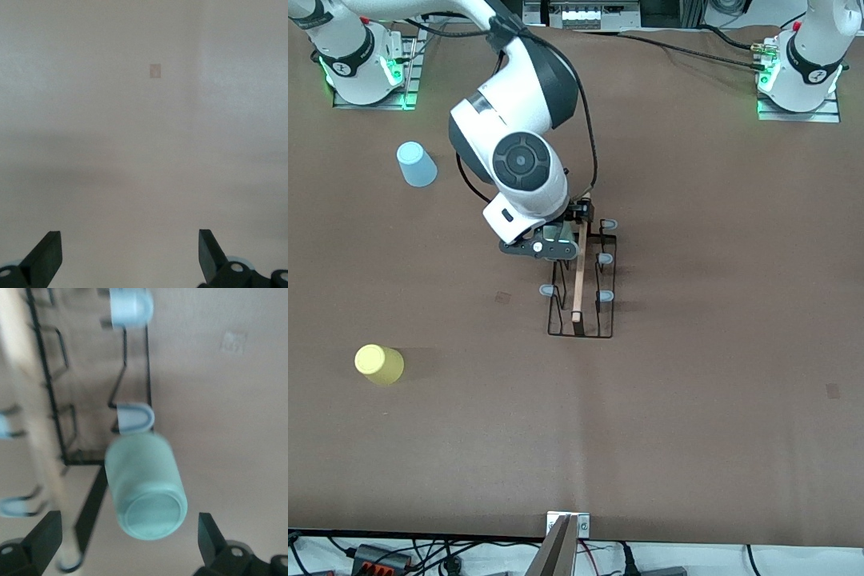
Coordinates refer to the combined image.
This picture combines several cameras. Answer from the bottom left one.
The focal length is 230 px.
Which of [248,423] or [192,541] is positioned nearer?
[248,423]

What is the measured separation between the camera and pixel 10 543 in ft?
0.367

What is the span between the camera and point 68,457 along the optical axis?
13.21 inches

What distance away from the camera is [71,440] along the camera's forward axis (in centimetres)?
32.7

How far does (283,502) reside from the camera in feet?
1.158

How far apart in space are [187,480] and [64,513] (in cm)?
19.5

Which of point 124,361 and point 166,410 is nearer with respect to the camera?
point 124,361

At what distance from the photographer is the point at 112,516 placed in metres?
0.377

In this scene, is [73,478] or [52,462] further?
[73,478]

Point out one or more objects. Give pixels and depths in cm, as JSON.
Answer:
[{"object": "small mint green plastic cup", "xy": [145, 489], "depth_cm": 17.7}]

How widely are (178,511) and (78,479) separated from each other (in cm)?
21.2

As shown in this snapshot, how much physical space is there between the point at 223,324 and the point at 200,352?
0.128 ft

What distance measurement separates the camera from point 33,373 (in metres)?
0.160

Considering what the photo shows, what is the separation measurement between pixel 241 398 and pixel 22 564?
11.18 inches

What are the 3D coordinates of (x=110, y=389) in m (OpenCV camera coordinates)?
(-0.043, -0.054, 0.300)

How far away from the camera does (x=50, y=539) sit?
0.133 m

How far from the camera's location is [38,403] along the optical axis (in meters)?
0.174

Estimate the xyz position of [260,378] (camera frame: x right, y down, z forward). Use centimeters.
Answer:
(14.5, -6.7, 28.6)
